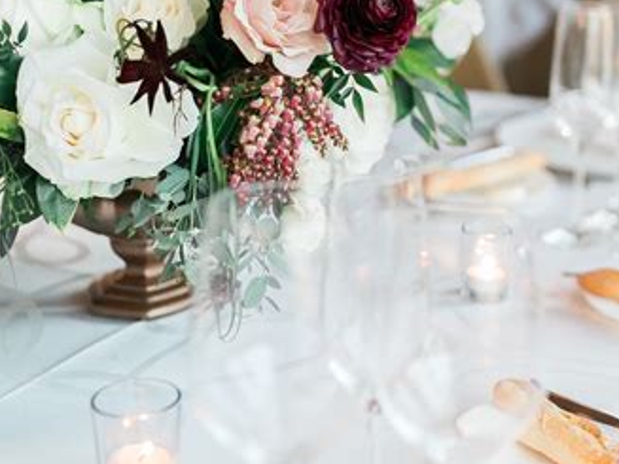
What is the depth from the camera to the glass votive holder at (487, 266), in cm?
70.3
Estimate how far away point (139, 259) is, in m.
1.065
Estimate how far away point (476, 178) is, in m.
1.419
